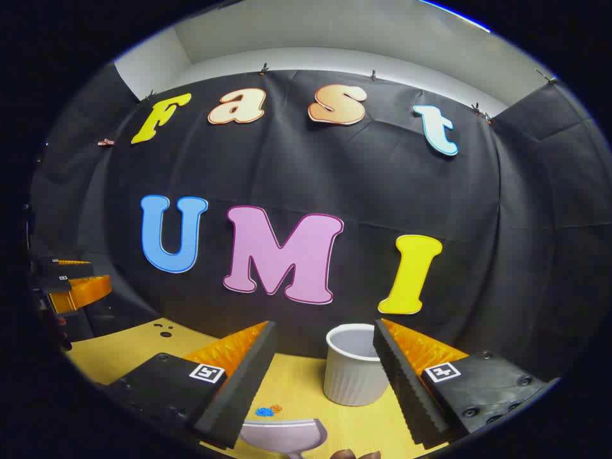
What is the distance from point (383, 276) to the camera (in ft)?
1.844

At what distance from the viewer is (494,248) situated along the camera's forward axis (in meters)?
0.527

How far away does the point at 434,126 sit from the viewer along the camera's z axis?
55.2cm

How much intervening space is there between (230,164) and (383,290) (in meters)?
0.651

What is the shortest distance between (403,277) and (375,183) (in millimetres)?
333

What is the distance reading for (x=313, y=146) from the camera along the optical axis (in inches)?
22.59

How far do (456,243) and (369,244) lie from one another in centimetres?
31.6

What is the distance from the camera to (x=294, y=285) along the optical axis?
57.9cm

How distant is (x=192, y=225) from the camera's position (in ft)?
1.895

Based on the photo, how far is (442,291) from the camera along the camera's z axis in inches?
21.54

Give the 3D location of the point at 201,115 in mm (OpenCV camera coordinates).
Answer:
(-411, -492, 589)

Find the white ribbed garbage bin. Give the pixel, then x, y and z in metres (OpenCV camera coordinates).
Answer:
(355, 373), at (0.097, 0.351, 0.325)

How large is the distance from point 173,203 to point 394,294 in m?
0.801

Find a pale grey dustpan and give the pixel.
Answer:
(284,435)

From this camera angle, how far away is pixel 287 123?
1.906 ft

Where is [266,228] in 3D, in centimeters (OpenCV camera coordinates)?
(-11.3, -0.3, 58.1)
